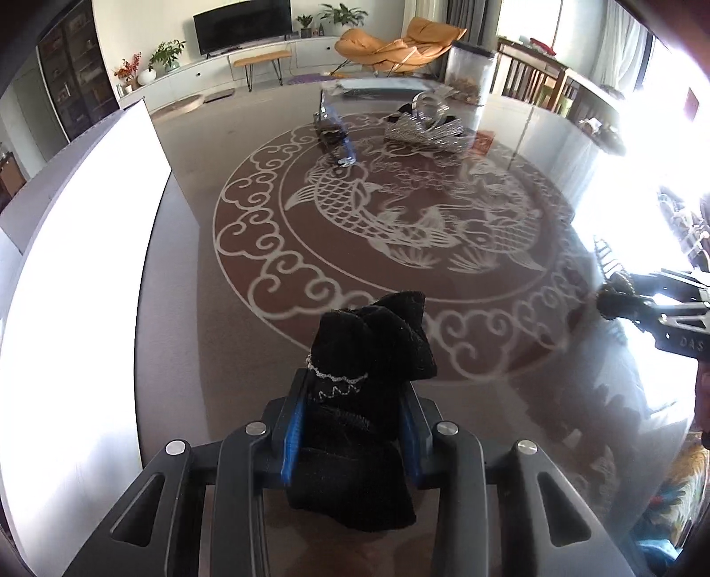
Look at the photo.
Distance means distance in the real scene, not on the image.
dist the spot at (368,344) to the spot at (274,296): 8.3 centimetres
dist the spot at (148,391) to the spot at (266,146): 25.5 centimetres
dist the spot at (284,374) to the spot at (425,90): 47.9 centimetres
the spot at (425,90) camera distance: 34.0 centimetres
the spot at (274,296) depth estimate: 16.1 centimetres
the spot at (284,374) vs the spot at (246,210) farther: the spot at (246,210)
